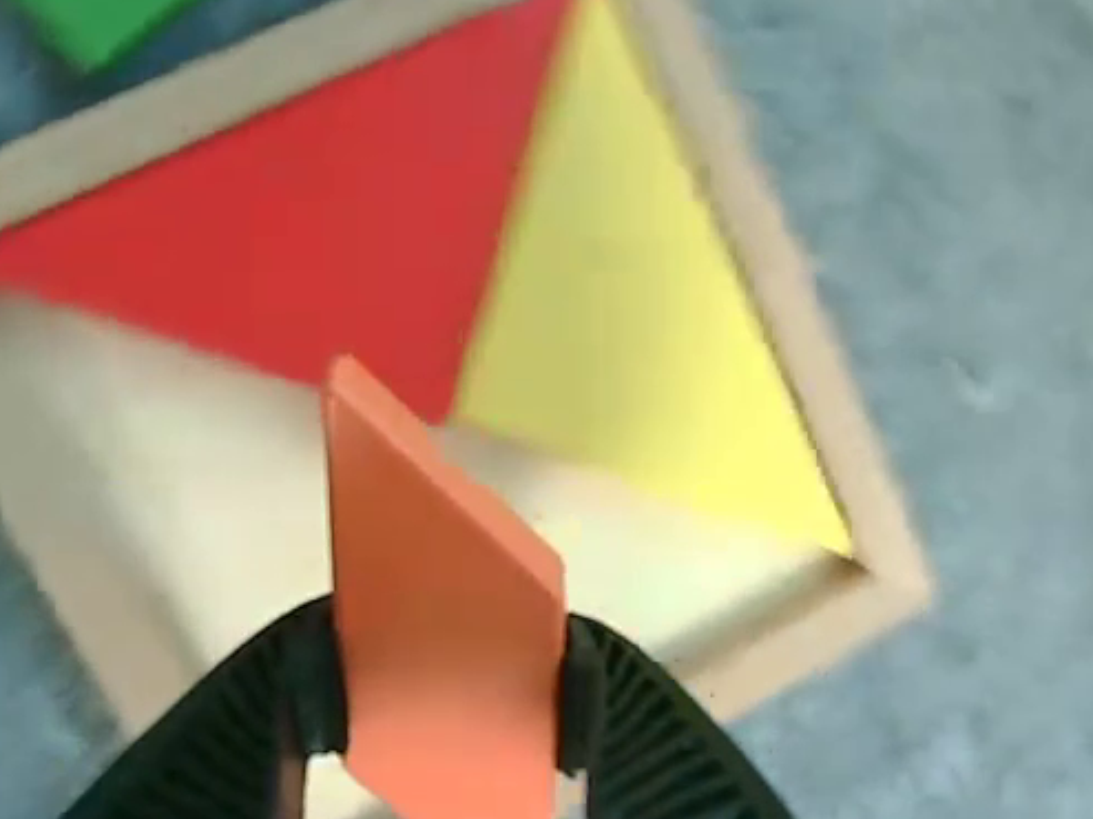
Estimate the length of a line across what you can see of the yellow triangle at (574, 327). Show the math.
Actual size ≈ 4.6 cm
Edges: (463, 375), (734, 259)
Size in the image = sqrt((734 - 463)^2 + (375 - 259)^2) = 295 px
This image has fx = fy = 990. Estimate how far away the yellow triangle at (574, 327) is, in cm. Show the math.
Distance = focal length * actual size / size in the image = 990 * 4.6 / 295 = 15.4 cm
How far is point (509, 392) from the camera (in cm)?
14.9
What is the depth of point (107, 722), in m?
0.15
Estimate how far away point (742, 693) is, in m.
0.16
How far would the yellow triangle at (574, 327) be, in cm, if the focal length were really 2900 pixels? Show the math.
Distance = focal length * actual size / size in the image = 2900 * 4.6 / 295 = 45.2 cm
